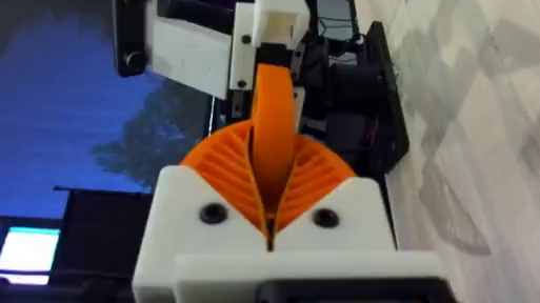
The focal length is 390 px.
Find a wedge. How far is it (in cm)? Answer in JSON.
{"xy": [274, 119], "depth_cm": 17.2}
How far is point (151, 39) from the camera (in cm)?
37.1
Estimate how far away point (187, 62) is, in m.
0.358
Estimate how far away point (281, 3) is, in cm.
26.6
